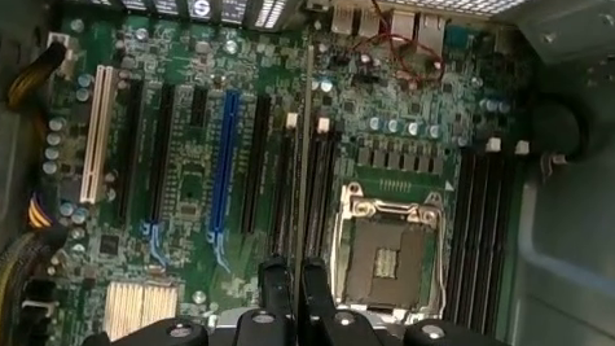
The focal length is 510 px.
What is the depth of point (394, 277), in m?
0.340
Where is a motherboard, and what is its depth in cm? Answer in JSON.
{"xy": [207, 150], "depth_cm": 33.3}
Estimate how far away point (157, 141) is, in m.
0.326
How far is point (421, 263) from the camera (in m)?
0.341
